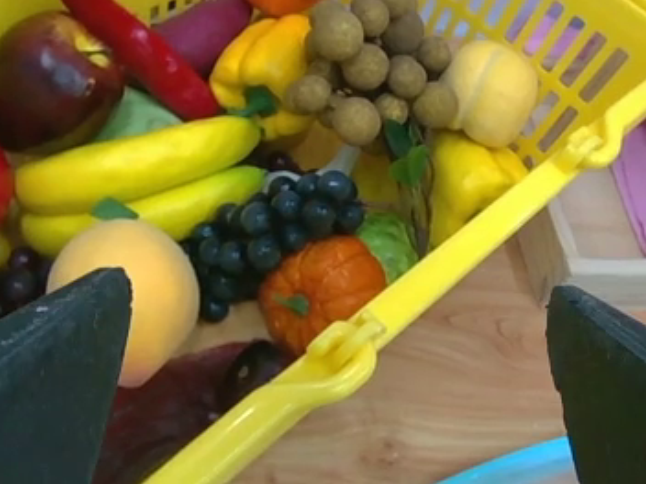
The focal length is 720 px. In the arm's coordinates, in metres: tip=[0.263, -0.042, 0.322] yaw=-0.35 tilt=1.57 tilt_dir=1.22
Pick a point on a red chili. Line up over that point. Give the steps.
Red chili: pixel (127, 33)
Going straight down, the gripper lands at: (275, 434)
Gap right in the image ~ -0.097 m
Gap up in the image ~ 0.270 m
Image right, in the arm's axes = (cos(yaw), sin(yaw)) = (cos(-0.35), sin(-0.35)) = (0.939, -0.343)
Image up, in the arm's axes = (-sin(yaw), cos(yaw)) = (0.343, 0.939)
Move = gap right * image right + gap up * image up = -0.097 * (0.939, -0.343) + 0.270 * (0.343, 0.939) = (0.002, 0.287) m
Goal = tip + move = (0.263, -0.042) + (0.002, 0.287) = (0.265, 0.245) m
Length of the move = sqrt(0.002**2 + 0.287**2) = 0.287 m
Lined up before moving (within 0.02 m)? 0.287 >= 0.02, so no
